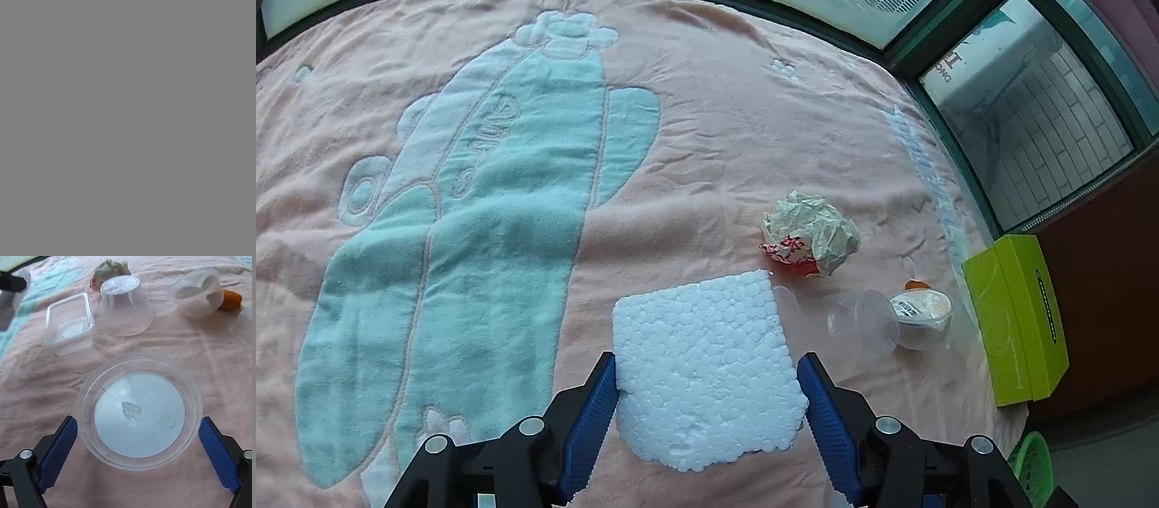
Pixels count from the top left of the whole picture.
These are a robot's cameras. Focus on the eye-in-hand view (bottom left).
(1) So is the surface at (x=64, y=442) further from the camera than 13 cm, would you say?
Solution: No
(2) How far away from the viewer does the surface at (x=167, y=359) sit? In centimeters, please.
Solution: 15.8 cm
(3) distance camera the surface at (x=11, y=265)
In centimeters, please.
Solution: 46.8 cm
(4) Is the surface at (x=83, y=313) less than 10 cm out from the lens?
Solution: No
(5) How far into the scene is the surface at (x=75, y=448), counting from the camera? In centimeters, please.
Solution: 13.0 cm
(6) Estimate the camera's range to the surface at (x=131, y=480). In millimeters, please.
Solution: 111 mm
